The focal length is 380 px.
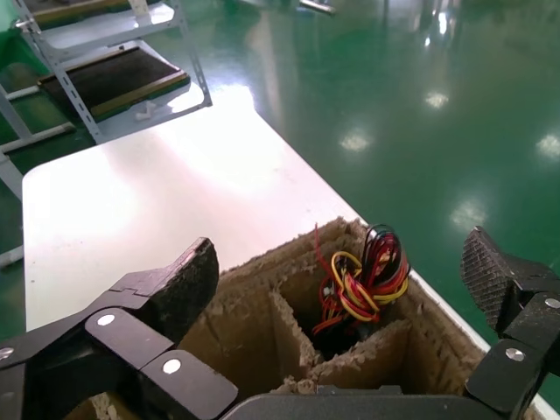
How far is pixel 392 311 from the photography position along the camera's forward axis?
0.316 metres

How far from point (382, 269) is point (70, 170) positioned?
0.951 metres

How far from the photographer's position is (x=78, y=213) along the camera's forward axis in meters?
0.889

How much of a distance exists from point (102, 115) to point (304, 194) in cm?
133.0

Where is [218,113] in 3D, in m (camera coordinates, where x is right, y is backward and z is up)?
(-0.172, -1.098, 0.273)

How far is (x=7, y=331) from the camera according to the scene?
146.0cm

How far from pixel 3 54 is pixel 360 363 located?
54.87 inches

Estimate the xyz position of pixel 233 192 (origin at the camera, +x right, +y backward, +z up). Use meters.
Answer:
(-0.101, -0.849, 0.039)

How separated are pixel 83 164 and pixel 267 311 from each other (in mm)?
864

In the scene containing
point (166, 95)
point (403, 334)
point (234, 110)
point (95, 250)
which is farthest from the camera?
point (166, 95)

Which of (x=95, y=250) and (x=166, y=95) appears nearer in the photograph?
(x=95, y=250)

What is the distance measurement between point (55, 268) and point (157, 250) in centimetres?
20.4

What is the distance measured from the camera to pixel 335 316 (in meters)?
0.353

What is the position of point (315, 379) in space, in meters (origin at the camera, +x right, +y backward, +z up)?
(0.026, -0.272, -0.122)

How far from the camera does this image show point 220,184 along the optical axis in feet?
2.876

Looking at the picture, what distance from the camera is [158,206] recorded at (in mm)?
857

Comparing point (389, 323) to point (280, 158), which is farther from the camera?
point (280, 158)

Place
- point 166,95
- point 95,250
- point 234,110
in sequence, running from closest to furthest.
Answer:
point 95,250
point 234,110
point 166,95

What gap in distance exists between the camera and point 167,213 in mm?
837

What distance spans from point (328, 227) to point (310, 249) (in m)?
0.027

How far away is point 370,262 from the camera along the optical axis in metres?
0.318

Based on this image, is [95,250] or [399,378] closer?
[399,378]

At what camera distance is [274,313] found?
34.3 cm
